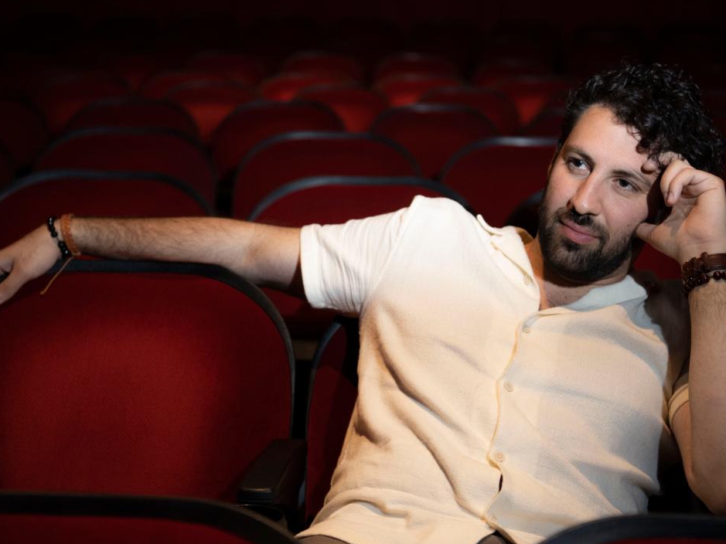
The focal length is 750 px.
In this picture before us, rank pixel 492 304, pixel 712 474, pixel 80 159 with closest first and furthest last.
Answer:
pixel 712 474, pixel 492 304, pixel 80 159

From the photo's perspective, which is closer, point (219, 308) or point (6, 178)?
point (219, 308)

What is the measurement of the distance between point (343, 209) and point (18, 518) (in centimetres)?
114

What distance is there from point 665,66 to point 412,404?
2.57 ft

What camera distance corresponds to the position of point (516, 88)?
4.23 metres

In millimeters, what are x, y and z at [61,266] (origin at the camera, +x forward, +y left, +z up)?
(1304, 514, 8)

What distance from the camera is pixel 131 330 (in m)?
1.28

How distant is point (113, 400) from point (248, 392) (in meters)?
0.22

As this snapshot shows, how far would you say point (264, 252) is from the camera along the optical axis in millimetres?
1380

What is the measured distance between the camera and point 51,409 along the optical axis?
1251mm

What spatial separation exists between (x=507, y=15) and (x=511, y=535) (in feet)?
26.5

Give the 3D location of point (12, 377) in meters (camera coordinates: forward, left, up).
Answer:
(1.25, 0.57, -0.17)

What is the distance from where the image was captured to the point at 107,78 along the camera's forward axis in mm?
4248

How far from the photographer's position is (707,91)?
12.5 ft

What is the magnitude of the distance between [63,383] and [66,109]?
2.93 m

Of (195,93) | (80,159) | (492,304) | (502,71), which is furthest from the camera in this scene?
(502,71)

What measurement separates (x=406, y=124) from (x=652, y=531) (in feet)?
8.03

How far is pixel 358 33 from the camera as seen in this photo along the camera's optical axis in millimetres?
7460

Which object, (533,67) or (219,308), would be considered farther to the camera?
(533,67)

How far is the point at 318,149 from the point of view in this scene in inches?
94.5

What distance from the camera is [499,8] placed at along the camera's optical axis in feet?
27.3

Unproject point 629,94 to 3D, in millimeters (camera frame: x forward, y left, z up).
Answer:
(1286, -465, 309)

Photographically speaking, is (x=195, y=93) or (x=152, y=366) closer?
(x=152, y=366)
